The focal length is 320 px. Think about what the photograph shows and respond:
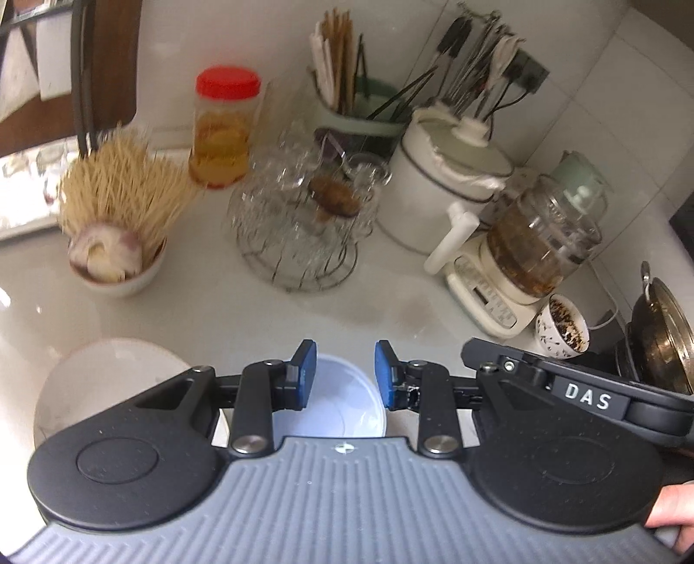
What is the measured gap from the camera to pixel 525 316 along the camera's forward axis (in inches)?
18.92

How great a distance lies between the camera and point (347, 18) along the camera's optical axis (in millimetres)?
352

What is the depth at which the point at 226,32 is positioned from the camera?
35.0cm

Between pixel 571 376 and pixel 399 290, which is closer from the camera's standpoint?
pixel 571 376

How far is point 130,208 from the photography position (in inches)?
10.96

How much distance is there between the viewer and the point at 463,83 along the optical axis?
489mm

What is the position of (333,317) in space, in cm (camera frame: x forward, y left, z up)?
(39.9, 1.6, -5.6)

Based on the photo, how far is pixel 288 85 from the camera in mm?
457

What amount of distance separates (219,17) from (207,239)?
32.3 cm

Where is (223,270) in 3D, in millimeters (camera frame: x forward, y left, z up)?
(382, 152, 1)

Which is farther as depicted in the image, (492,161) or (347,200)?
(492,161)

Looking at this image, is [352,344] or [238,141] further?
[238,141]

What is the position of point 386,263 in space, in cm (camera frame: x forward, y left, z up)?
(48.8, -6.0, 1.2)

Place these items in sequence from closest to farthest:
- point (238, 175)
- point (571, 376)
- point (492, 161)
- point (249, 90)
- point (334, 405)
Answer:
1. point (571, 376)
2. point (334, 405)
3. point (249, 90)
4. point (492, 161)
5. point (238, 175)

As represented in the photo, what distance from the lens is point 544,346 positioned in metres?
0.48

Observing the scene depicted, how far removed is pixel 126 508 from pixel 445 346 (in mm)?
440

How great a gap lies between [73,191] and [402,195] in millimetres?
437

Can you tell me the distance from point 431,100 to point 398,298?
361 mm

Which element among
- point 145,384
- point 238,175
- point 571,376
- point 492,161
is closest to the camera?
point 571,376

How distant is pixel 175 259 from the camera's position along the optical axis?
36.5 centimetres

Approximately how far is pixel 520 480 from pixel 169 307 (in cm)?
36.5

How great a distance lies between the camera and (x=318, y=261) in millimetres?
360

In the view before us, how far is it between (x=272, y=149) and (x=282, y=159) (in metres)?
0.02
